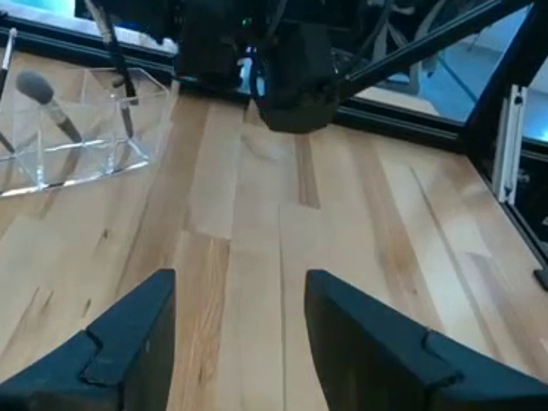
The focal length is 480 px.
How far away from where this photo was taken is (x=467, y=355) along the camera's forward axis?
72 millimetres

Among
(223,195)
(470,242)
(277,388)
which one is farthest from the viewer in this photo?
(470,242)

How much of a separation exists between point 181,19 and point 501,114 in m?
0.47

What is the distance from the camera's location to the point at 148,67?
2.066 feet

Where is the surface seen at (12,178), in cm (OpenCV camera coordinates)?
(-23.3, -2.4, 39.7)

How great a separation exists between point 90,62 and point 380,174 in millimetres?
407

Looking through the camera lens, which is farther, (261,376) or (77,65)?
(77,65)

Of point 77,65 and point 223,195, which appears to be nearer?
point 223,195

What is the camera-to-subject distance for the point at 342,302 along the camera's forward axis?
9.0 cm

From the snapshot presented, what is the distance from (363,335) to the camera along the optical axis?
0.08 metres

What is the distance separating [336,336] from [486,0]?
63.5cm

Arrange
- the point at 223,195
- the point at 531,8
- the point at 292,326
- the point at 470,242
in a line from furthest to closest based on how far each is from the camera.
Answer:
1. the point at 531,8
2. the point at 470,242
3. the point at 223,195
4. the point at 292,326

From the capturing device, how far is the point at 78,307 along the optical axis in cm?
31.3

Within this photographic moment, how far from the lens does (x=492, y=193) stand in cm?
64.1

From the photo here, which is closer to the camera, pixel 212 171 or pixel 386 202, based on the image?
pixel 212 171

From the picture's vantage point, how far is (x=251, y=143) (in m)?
0.57

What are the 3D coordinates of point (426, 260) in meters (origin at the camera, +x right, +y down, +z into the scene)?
(0.143, 0.052, 0.481)

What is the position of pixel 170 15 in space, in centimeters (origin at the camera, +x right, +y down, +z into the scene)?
(-8.1, -14.8, 36.5)

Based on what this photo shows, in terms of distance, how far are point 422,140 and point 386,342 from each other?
2.177ft

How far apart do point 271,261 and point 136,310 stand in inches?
13.14

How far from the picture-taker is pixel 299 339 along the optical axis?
35.2cm

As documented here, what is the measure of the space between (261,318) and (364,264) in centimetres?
13.0

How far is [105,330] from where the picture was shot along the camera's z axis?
7.1 cm
